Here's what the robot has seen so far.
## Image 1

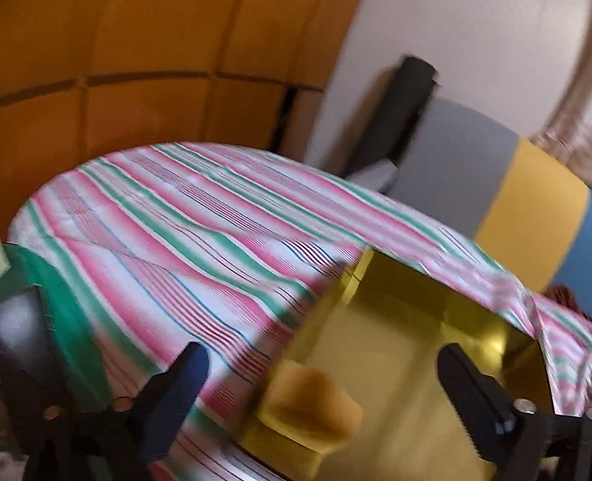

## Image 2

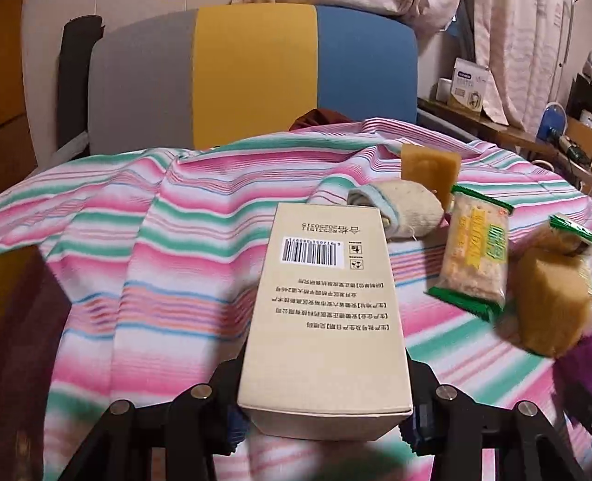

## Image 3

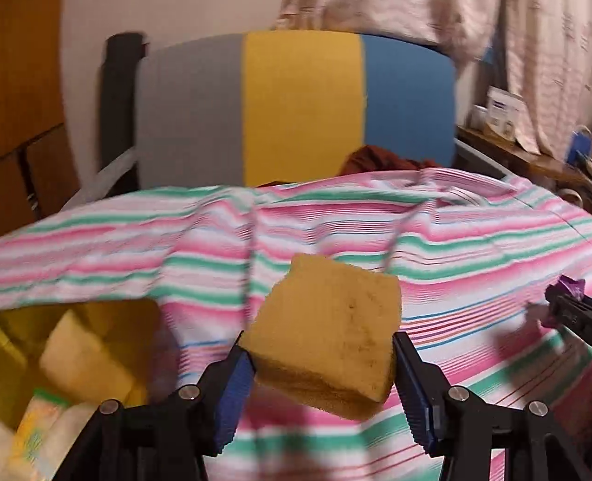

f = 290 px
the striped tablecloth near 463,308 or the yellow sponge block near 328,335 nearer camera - The yellow sponge block
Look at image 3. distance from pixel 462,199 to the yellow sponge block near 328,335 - 17 inches
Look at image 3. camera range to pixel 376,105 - 32 inches
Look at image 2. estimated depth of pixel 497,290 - 6 inches
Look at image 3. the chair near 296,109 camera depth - 32 inches
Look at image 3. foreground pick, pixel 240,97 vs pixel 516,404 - Pixel 516,404
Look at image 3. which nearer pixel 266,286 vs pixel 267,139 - Pixel 266,286
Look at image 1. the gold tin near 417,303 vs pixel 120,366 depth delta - 6 inches
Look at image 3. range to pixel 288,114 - 32 inches
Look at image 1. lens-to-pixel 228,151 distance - 24 inches
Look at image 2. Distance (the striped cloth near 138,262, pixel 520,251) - 12 inches
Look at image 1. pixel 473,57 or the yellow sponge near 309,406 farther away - Pixel 473,57
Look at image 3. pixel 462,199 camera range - 17 inches
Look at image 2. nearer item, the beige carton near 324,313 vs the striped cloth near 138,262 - The beige carton
